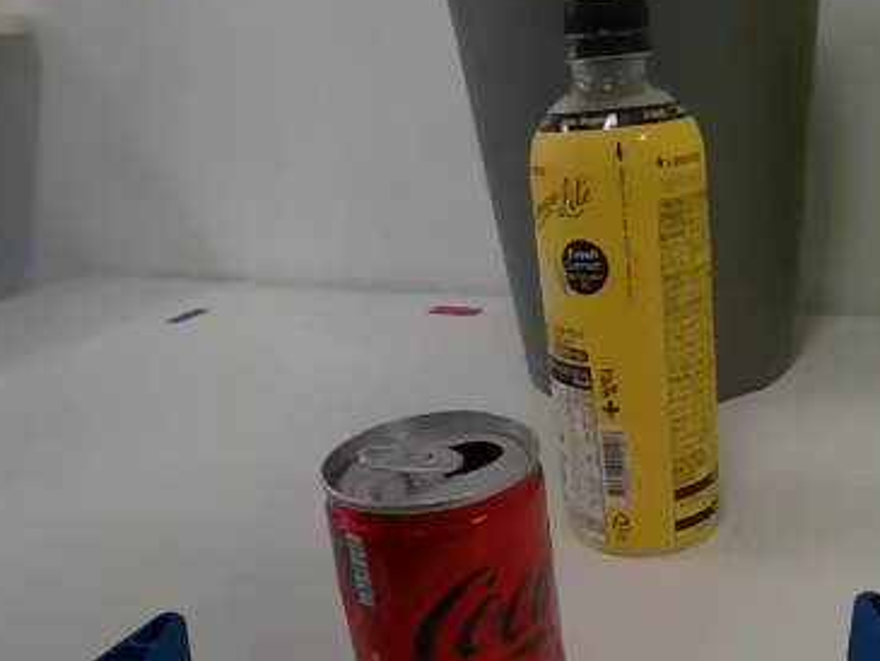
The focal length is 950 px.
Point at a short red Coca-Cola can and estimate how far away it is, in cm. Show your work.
Location: (454, 633)
Edges: (354, 651), (557, 622)
Apparent size = sqrt((557 - 354)^2 + (651 - 622)^2) = 205 px
Actual size: about 5.0 cm
Distance from the camera = focal length * actual size / apparent size = 950 * 5.0 / 205 = 23.2 cm
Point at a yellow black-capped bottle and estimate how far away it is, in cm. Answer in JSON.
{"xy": [625, 283], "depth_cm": 32.9}
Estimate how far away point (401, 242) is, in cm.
79.0
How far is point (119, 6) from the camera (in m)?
0.854
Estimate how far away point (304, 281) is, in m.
0.860
